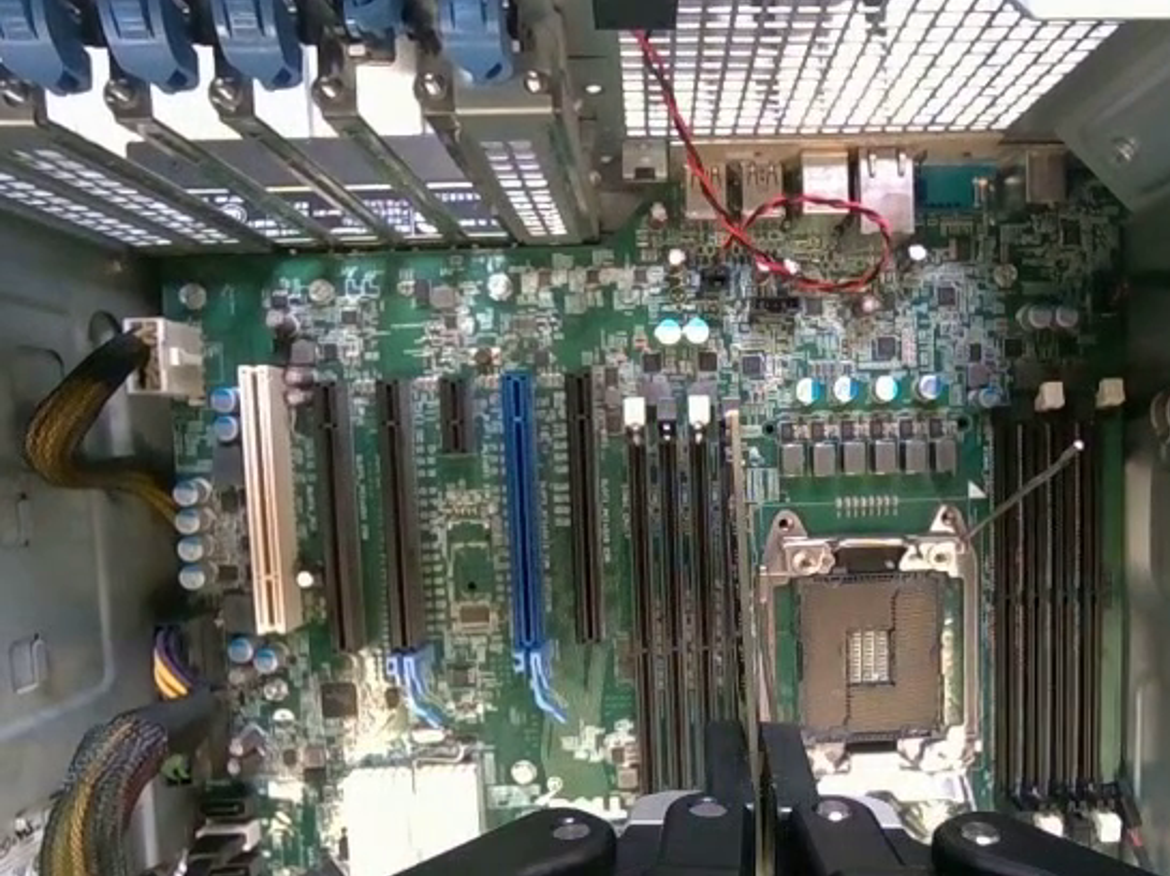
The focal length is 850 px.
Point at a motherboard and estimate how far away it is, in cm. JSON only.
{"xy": [537, 512], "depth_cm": 28.5}
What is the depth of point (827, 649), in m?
0.292
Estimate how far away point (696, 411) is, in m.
0.268
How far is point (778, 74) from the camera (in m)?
0.201
